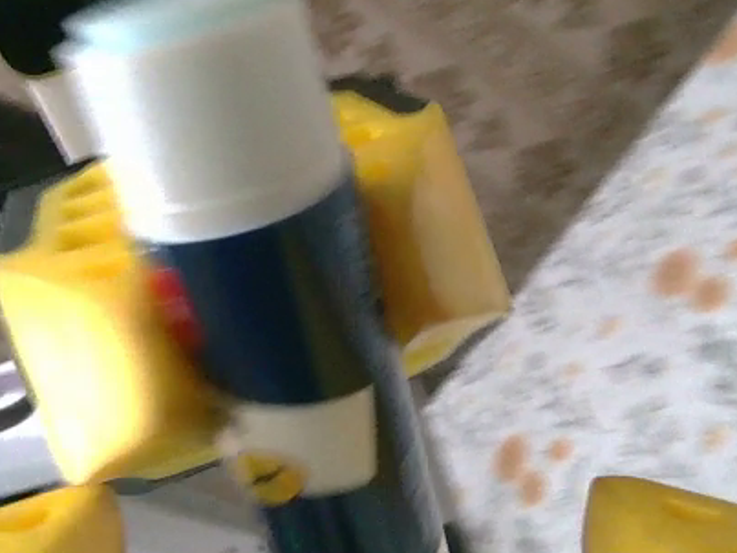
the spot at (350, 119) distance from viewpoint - 115mm
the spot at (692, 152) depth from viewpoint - 589mm
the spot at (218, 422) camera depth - 78mm
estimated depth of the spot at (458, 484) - 663mm
